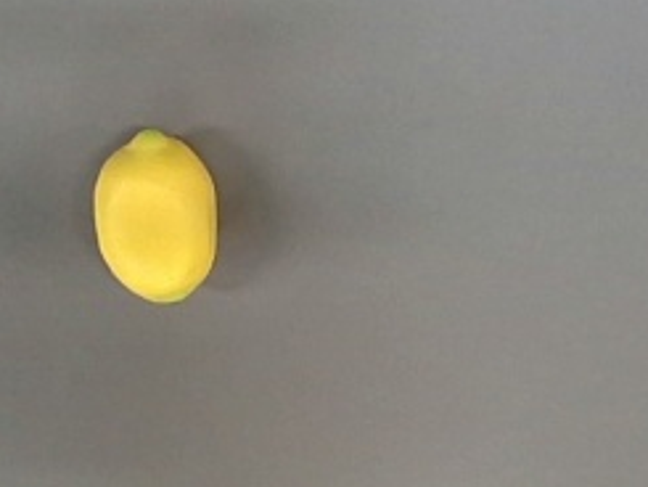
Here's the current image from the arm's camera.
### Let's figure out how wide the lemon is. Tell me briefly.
6 cm, roughly.

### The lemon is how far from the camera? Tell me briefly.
Roughly 51 cm.

